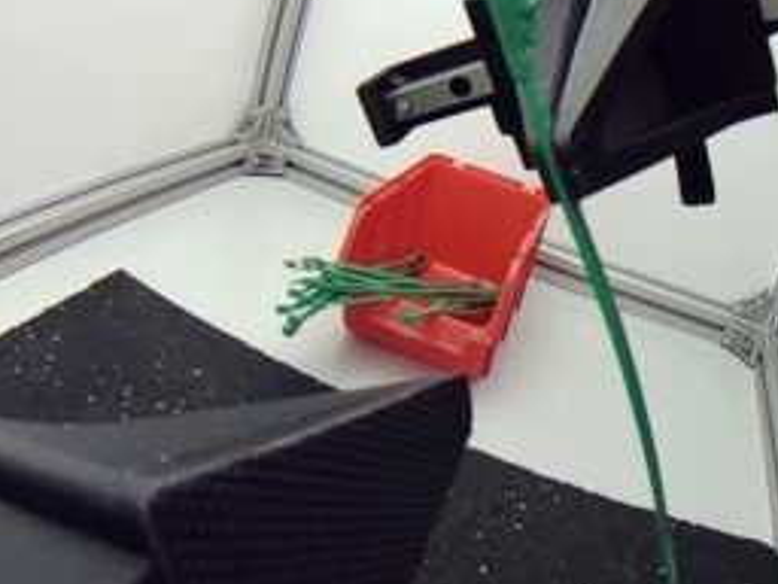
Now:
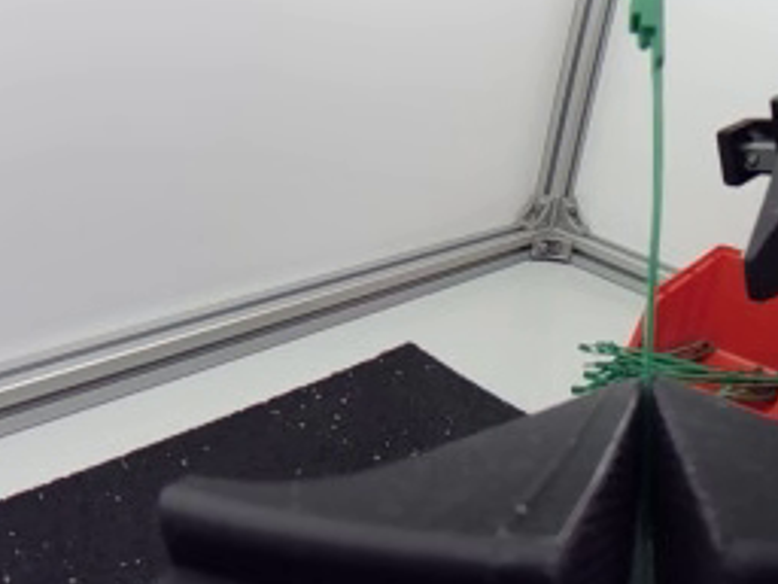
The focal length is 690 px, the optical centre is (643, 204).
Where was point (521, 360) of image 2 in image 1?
[233, 283]
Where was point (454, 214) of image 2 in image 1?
[164, 128]
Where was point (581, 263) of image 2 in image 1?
[296, 177]
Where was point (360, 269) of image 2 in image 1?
[69, 192]
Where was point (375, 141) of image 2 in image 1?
[83, 50]
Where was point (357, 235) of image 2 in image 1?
[65, 156]
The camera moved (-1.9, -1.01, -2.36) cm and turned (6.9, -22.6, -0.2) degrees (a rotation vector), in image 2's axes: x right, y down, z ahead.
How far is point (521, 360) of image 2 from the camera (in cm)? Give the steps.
Match in image 1: (233, 283)
Lens distortion: too large to triangulate
Estimated depth ≈ 66.9 cm
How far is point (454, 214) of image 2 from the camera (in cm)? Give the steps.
Match in image 1: (164, 128)
Lens distortion: too large to triangulate
Estimated depth ≈ 82.7 cm
